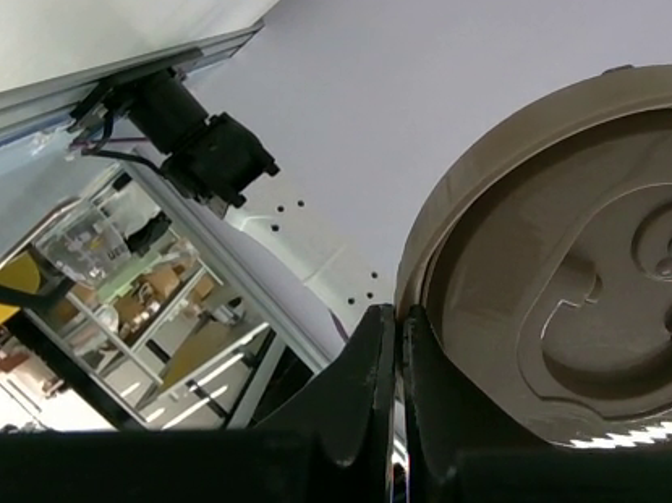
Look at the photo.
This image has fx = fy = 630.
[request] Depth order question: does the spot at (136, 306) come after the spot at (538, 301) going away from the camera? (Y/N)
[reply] Y.
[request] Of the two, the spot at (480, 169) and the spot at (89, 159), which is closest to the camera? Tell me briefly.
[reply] The spot at (480, 169), I think.
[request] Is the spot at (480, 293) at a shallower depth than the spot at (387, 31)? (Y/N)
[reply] Y.
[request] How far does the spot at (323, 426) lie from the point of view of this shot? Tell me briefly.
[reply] Roughly 7.9 cm from the viewpoint.
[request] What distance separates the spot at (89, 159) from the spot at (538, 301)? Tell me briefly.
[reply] Roughly 73.2 cm.
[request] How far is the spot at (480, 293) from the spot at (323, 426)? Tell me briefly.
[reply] roughly 7.9 cm
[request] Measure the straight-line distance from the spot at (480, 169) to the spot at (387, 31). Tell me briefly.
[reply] They're about 78.9 cm apart.
